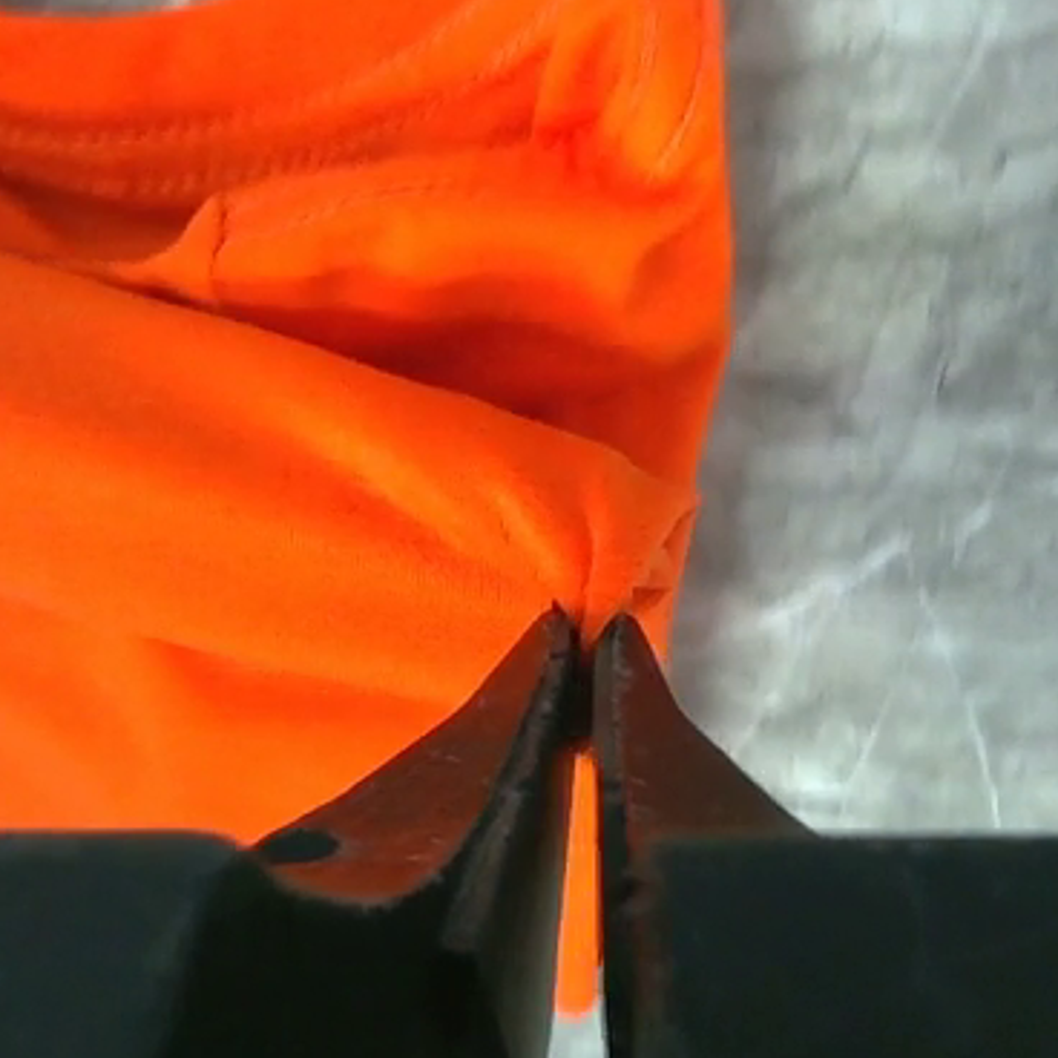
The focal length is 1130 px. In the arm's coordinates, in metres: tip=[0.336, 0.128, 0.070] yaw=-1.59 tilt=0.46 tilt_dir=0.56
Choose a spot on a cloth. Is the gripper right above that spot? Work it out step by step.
Cloth: at (116, 478)
Where the gripper would land: (667, 491)
Error right in the picture ≈ -0.065 m
Error up in the picture ≈ 0.018 m
Picture right, in the arm's axes = (cos(yaw), sin(yaw)) = (cos(-1.59), sin(-1.59)) = (-0.019, -1.000)
Picture up, in the arm's axes = (-sin(yaw), cos(yaw)) = (1.000, -0.019)
Move = error right · picture right + error up · picture up = -0.065 · (-0.019, -1.000) + 0.018 · (1.000, -0.019) = (0.019, 0.065) m
Goal = tip + move = (0.336, 0.128) + (0.019, 0.065) = (0.355, 0.193) m
Length of the move = √(0.019² + 0.065²) = 0.068 m
Lined up (within 0.02 m)? 0.068 ≥ 0.02, so no
